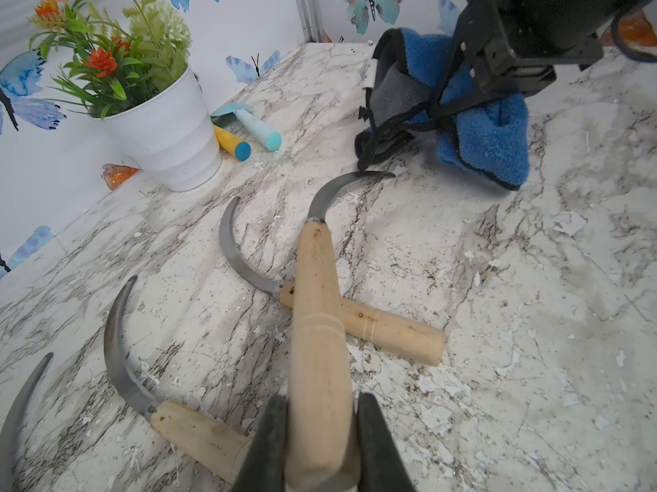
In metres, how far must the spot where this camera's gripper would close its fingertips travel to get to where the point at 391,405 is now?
0.111

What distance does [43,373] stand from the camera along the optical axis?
0.814 feet

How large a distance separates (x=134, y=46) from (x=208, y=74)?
0.851ft

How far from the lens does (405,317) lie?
0.195 m

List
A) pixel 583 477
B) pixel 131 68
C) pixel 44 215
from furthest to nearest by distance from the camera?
pixel 44 215 → pixel 131 68 → pixel 583 477

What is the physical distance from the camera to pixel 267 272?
0.874 feet

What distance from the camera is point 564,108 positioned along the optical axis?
1.046 ft

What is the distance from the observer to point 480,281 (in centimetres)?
22.2

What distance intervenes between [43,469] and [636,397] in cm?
40.4

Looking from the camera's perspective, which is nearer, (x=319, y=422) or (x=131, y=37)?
(x=319, y=422)

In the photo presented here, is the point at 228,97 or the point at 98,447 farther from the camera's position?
the point at 228,97

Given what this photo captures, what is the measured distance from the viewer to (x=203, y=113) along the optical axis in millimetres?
335

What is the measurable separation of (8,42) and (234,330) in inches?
17.87

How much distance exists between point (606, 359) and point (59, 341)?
1.497 feet

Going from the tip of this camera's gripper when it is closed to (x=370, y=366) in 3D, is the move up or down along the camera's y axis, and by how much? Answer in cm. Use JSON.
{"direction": "down", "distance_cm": 2.9}

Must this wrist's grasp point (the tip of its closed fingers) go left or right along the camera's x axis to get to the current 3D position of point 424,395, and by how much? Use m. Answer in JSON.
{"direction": "right", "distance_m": 0.068}

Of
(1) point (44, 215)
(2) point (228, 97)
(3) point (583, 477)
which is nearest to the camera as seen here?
(3) point (583, 477)

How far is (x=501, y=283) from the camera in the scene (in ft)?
0.716

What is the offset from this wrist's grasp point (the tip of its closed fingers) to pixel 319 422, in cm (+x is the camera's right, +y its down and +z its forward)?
(0.3, -0.4, -1.5)

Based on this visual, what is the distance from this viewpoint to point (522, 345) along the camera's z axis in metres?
0.191

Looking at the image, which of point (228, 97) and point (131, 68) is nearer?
point (131, 68)

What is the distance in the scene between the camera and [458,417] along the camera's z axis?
17.4cm

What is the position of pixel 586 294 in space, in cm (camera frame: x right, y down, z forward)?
(17.7, 3.1, 20.3)

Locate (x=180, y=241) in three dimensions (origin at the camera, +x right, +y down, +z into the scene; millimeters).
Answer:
(-177, -4, 319)

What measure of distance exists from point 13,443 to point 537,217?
1.550 ft

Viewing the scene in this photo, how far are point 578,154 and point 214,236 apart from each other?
37.4 centimetres

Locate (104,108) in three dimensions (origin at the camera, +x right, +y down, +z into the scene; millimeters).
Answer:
(-242, -139, 285)
